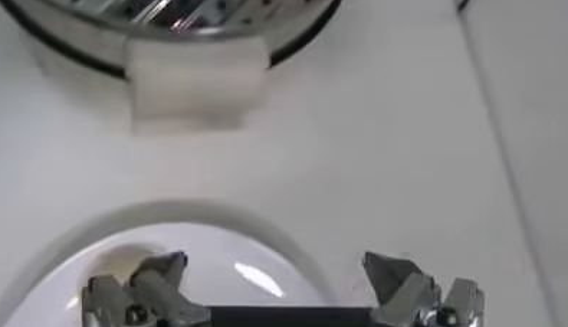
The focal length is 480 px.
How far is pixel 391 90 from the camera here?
21.08 inches

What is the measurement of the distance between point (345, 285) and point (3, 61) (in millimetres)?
396

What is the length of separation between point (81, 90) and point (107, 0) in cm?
15.4

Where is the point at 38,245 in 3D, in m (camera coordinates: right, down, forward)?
(-0.217, 0.072, 0.408)

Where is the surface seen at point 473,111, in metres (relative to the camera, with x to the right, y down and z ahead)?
(0.214, -0.059, 0.552)

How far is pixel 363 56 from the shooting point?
53.8 centimetres

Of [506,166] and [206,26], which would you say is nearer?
[206,26]

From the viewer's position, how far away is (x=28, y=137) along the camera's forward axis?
42.9 cm

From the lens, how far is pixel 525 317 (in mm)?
502

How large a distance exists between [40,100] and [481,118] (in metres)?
0.469

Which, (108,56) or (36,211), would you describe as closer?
(108,56)

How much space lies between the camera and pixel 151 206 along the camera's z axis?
1.444 feet

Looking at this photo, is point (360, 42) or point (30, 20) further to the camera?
point (360, 42)

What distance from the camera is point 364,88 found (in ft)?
1.731

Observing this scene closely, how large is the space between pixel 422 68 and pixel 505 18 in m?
0.100

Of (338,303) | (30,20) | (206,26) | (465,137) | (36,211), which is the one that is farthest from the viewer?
(465,137)

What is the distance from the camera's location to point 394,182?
0.507 meters

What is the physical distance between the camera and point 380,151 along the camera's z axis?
51.2cm

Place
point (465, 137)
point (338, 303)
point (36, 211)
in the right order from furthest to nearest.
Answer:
point (465, 137)
point (338, 303)
point (36, 211)

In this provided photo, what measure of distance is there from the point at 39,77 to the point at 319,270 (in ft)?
1.081

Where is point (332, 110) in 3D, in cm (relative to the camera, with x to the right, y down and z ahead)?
(5.1, -5.7, 51.2)

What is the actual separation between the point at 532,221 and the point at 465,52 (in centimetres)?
20.4

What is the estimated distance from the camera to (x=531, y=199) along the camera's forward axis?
0.525 m
